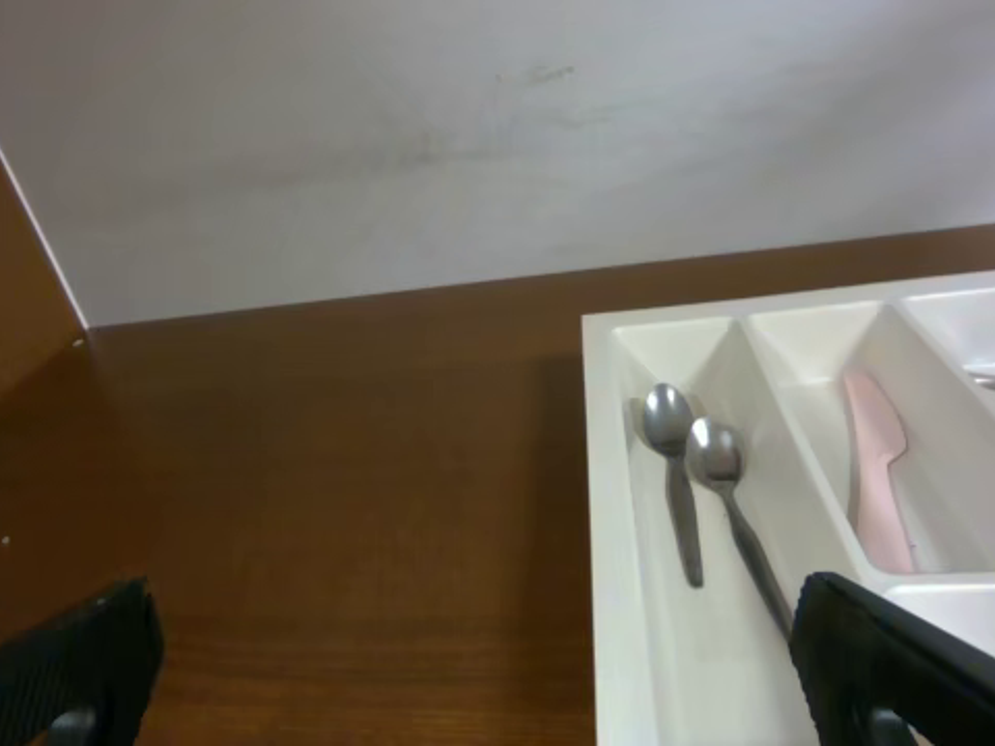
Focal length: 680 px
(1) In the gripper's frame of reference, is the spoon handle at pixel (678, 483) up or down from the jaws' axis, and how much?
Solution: Go 135 mm down.
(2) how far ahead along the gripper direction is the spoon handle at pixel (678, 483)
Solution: About 222 mm, forward only.
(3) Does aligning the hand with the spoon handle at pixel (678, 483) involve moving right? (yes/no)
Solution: Yes.
